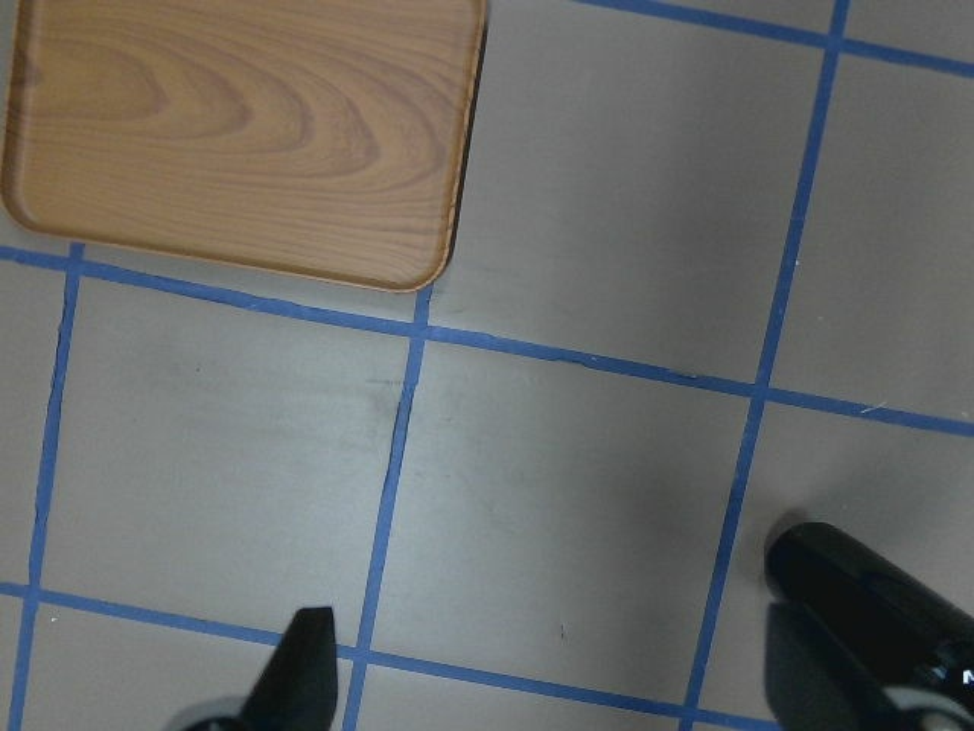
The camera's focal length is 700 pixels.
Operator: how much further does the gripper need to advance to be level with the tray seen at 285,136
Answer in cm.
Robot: Only counting the approach direction, the tray seen at 285,136 is forward of the fingertip plane by 33.3 cm.
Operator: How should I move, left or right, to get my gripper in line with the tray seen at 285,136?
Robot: Relative to the gripper, the tray seen at 285,136 is on the left.
